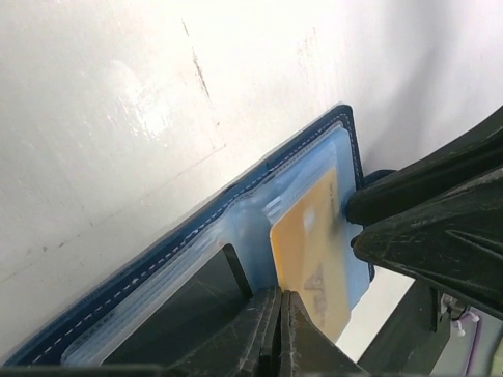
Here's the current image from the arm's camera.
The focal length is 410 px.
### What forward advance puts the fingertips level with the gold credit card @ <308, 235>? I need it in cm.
Approximately 2.8 centimeters

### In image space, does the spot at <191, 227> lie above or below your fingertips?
Above

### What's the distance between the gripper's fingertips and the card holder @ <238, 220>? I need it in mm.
Approximately 32 millimeters

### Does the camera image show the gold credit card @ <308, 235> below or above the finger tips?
Above

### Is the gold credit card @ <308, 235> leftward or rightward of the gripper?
Right

